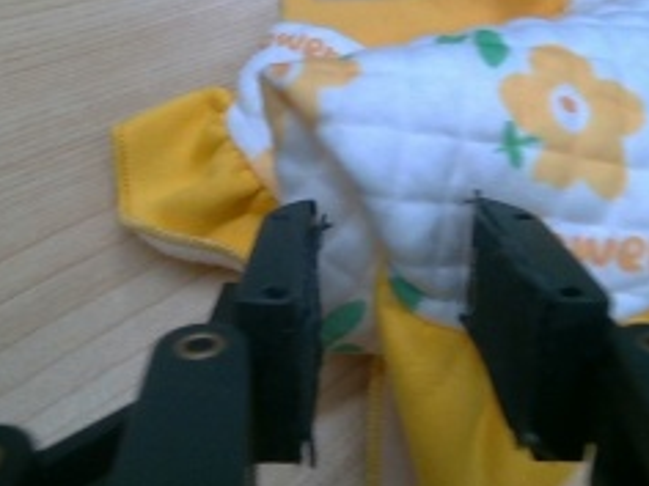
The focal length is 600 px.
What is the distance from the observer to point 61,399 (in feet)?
0.445

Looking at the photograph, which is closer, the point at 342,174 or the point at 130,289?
the point at 342,174

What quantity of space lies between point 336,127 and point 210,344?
46mm

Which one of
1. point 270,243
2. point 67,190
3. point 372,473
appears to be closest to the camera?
point 270,243

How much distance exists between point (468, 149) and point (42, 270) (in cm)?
10.8

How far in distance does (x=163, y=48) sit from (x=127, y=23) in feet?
0.052

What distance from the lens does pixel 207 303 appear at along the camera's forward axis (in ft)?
0.493

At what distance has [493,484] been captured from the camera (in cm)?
10.5

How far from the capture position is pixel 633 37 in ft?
0.413

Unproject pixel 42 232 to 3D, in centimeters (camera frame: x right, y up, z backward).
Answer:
(-7.2, 0.3, -15.4)

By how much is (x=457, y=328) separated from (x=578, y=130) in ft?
0.138

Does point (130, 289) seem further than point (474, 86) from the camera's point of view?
Yes

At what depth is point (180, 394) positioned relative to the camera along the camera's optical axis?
6.4 cm

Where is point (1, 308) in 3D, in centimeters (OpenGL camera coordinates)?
(-7.7, -1.6, -14.3)

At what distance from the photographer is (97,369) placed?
0.458 feet

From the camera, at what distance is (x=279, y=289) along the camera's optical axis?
0.257 ft

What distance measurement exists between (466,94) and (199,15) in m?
0.125

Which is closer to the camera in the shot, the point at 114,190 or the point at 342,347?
the point at 342,347

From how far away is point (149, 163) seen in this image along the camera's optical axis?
15.7 centimetres

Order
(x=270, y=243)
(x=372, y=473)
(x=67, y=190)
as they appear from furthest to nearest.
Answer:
(x=67, y=190) > (x=372, y=473) > (x=270, y=243)

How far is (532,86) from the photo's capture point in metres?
0.108

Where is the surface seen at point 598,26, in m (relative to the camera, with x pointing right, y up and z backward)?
(0.062, 0.049, -0.131)

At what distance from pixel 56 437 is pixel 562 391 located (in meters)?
0.107
